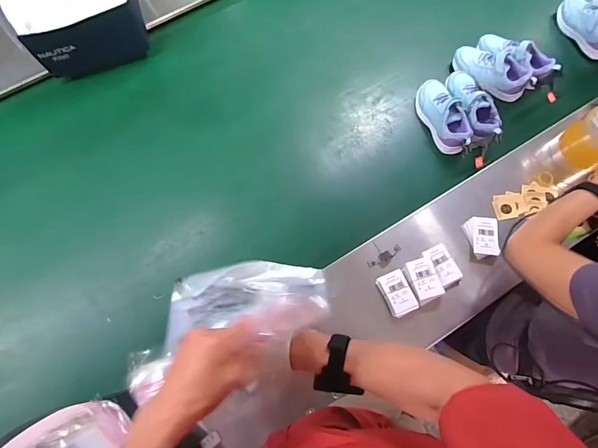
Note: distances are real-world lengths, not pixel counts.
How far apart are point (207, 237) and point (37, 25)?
2.205ft

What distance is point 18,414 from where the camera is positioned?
72.4 cm

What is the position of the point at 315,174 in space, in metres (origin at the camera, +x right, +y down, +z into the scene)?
(0.042, -0.120, 0.863)

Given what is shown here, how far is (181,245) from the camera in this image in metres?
0.793

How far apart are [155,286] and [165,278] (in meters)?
0.025

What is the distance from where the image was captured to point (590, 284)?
47.6cm

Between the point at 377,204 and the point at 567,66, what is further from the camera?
the point at 567,66

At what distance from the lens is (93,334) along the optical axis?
0.740 metres

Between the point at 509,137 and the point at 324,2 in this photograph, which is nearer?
the point at 509,137

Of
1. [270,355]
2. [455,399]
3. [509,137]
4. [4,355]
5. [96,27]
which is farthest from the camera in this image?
[509,137]

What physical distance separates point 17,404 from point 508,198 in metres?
1.134

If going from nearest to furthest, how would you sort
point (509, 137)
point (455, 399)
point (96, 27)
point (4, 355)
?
point (455, 399) → point (4, 355) → point (96, 27) → point (509, 137)

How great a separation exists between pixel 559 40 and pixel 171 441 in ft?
4.219

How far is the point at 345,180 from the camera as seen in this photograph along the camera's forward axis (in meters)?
0.841

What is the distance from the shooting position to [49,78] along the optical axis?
873mm

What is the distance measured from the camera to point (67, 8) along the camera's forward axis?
0.901 m

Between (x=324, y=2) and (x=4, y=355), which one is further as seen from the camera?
(x=324, y=2)

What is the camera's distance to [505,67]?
2.763ft

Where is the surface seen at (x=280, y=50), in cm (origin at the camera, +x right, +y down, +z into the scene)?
(-5.2, -49.3, 100.5)

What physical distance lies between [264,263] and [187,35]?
0.716 meters

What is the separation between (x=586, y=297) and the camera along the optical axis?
0.482 m

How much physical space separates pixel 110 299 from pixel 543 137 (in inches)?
40.56

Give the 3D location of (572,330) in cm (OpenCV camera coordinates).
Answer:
(41.0, 16.0, 52.8)
